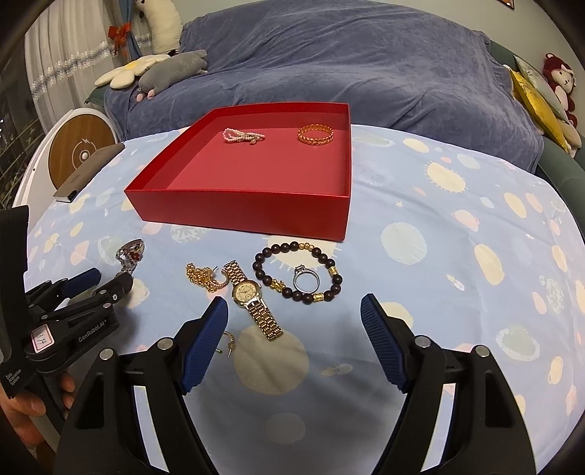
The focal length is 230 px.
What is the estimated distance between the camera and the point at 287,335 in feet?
0.479

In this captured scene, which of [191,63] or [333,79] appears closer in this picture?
[333,79]

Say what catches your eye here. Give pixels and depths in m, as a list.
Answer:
- gold watch [251, 299]: 0.161 m

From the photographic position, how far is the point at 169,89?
83.1cm

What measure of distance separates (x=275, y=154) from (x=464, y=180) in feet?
0.924

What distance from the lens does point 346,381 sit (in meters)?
0.121

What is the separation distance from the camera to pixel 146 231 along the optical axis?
223mm

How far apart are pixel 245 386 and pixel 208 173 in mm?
261

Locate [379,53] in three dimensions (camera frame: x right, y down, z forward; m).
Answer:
(0.422, -0.896, 0.762)

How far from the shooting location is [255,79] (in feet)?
2.394

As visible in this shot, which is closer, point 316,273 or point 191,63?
point 316,273

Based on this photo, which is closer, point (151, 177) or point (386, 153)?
point (151, 177)

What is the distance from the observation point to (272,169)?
27.5 centimetres

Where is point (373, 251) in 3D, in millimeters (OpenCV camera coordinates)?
(70, 12, 188)

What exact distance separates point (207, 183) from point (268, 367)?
22.8cm

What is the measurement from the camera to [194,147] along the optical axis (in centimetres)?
31.6

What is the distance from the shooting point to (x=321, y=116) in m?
0.325

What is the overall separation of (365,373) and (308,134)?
1.079 ft
